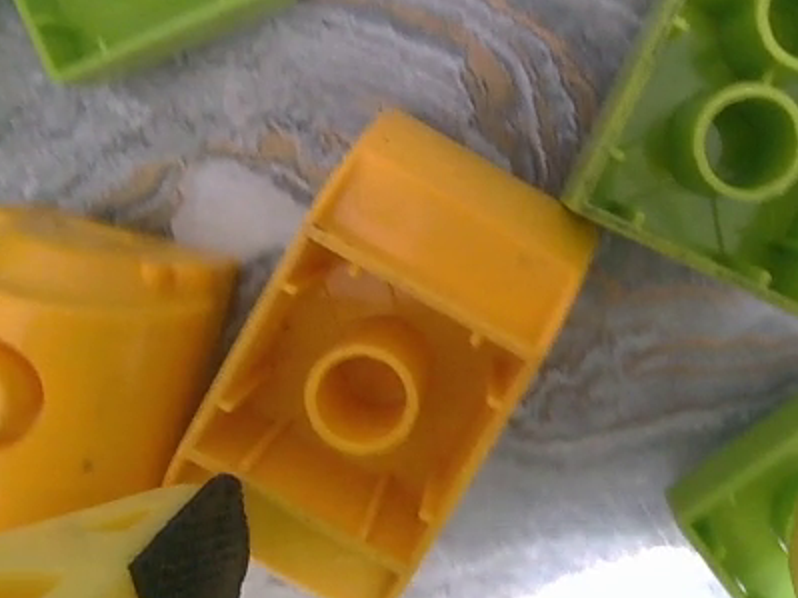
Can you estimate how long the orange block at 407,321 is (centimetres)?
5.8 centimetres.
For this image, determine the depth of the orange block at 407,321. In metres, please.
0.103 metres.
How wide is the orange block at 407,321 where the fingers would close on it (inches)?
1.2 inches.
